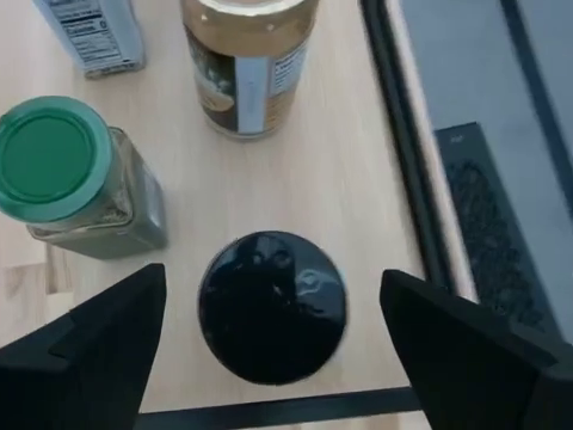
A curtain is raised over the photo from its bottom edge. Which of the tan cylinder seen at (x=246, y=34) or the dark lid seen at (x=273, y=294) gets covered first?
the dark lid
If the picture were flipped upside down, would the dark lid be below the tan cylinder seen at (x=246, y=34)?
no
